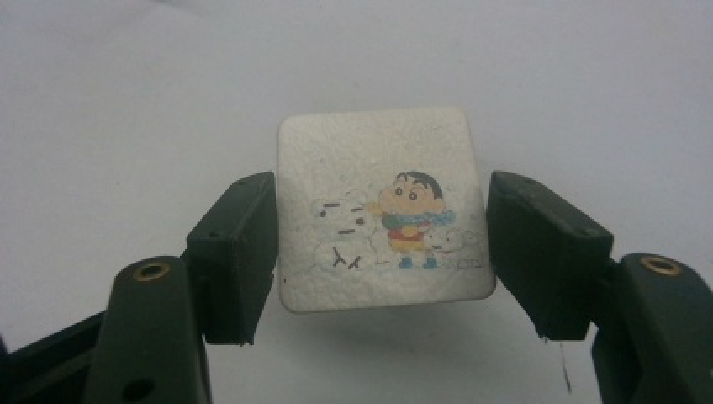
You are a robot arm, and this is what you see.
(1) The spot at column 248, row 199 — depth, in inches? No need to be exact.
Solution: ~3 in
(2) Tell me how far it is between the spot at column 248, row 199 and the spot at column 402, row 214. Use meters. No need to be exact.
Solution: ~0.04 m
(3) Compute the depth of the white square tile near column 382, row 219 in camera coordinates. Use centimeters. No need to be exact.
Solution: ~9 cm
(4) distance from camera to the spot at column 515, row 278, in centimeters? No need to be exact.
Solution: ~8 cm
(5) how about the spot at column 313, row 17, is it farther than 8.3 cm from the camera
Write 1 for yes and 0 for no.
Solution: 1
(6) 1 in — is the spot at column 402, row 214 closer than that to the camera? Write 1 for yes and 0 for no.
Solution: 0
